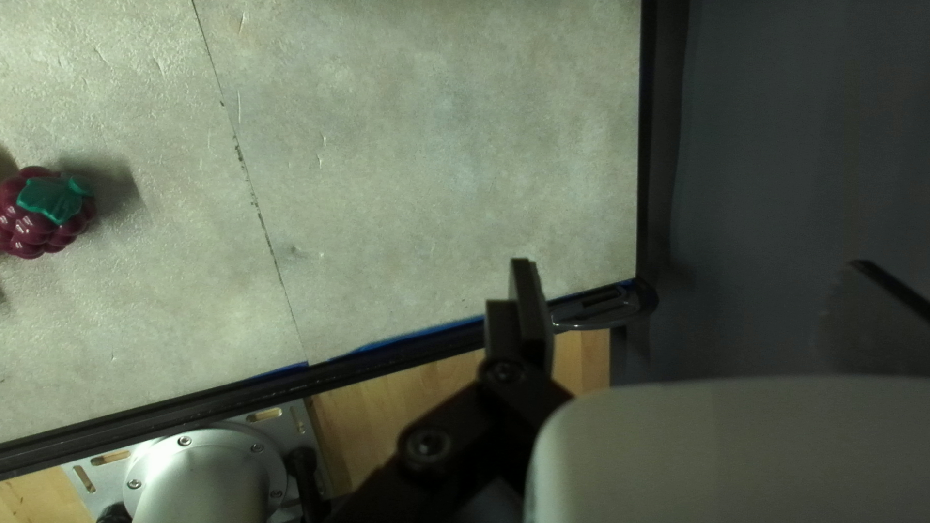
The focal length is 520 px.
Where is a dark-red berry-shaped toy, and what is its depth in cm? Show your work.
Location: (46, 196)
Opposite edges: (47, 169), (47, 252)
Size in the image = 252 - 169 = 83 px
True size ≈ 5.0 cm
Distance from the camera = focal length * true size / size in the image = 520 * 5.0 / 83 = 31.3 cm
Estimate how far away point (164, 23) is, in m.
0.312
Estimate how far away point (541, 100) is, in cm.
39.6
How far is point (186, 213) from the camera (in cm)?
35.8
